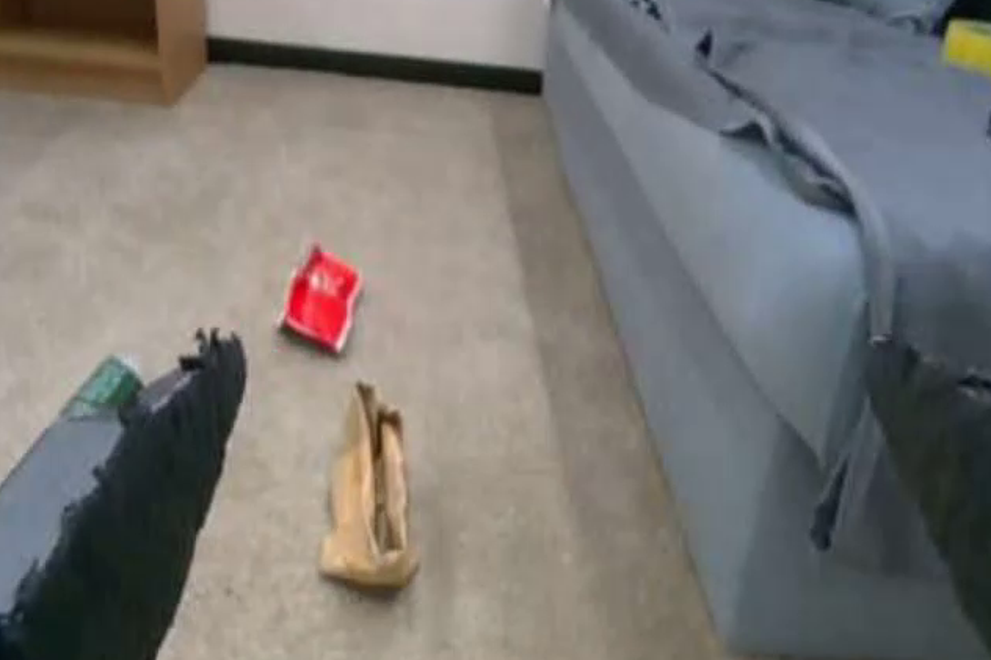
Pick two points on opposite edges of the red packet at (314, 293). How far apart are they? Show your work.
Physical size ≈ 8.6 cm
Endpoints: (289, 282), (353, 311)
Size in pixels = √((353 − 289)² + (311 − 282)²) = 70 px
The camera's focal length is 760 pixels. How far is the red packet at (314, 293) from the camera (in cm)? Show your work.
Distance from the camera = focal length × physical size / size in pixels = 760 × 8.6 / 70 = 93.4 cm
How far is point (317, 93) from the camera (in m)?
1.74
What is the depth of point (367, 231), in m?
1.21
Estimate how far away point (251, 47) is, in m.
1.85
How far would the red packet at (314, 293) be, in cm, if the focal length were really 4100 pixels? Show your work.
Distance from the camera = focal length × physical size / size in pixels = 4100 × 8.6 / 70 = 503.7 cm
